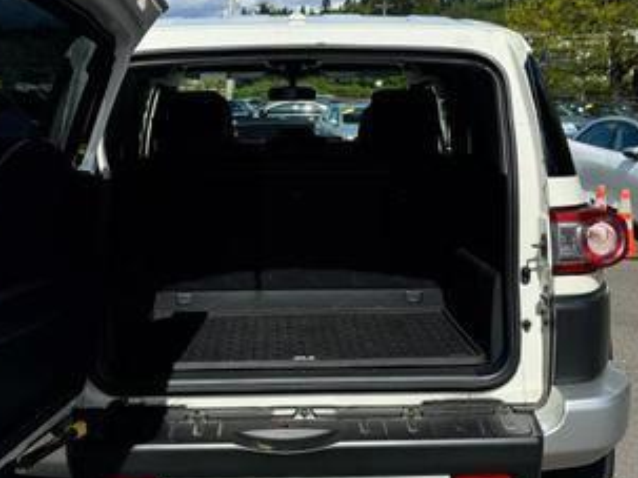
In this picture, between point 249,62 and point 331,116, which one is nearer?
point 249,62

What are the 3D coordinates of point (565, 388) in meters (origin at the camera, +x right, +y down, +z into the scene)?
(0.72, 0.44, 2.94)

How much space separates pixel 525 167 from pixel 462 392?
686 millimetres

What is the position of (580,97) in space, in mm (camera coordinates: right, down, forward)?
(8380, -4532, 32052)

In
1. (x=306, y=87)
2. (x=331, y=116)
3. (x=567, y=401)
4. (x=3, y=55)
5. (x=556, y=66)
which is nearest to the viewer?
(x=3, y=55)

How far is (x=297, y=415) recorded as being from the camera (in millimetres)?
2824

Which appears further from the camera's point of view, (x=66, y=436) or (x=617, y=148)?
(x=617, y=148)

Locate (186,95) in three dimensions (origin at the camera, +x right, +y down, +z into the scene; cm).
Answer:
(-61, -66, 458)

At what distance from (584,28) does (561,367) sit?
91.0ft

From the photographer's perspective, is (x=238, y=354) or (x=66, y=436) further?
(x=238, y=354)

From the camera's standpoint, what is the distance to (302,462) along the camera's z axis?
267cm

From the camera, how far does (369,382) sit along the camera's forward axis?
114 inches

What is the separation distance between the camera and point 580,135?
13000 mm

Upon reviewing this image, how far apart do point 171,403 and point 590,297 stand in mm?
1284

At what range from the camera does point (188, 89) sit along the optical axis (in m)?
5.17

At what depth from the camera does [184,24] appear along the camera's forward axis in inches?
127

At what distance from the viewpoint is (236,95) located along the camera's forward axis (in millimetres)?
7565

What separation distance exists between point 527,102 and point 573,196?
33 centimetres

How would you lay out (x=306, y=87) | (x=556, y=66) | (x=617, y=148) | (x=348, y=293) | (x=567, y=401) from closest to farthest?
(x=567, y=401) < (x=348, y=293) < (x=306, y=87) < (x=617, y=148) < (x=556, y=66)

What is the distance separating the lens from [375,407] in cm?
289

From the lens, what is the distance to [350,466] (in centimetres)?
267

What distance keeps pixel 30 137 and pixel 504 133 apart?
4.48 feet

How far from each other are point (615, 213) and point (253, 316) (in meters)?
1.50
